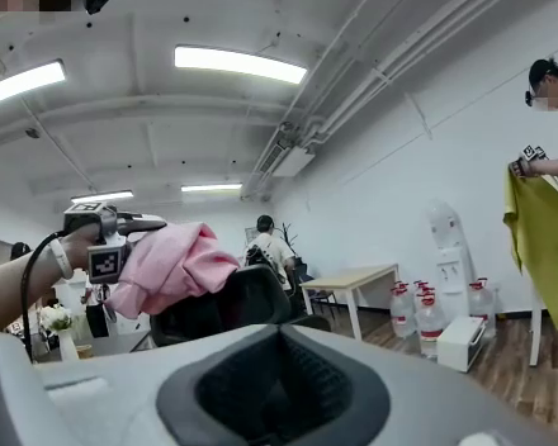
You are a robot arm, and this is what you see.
the chair @ (235, 302) depth (from camera): 0.41 meters.
the spot at pixel (354, 232) depth (from camera): 3.06 meters.
the spot at pixel (280, 109) depth (from camera): 3.05 meters.
the spot at pixel (374, 145) depth (from camera): 2.50 meters.
the spot at pixel (405, 299) depth (from camera): 1.83 meters.
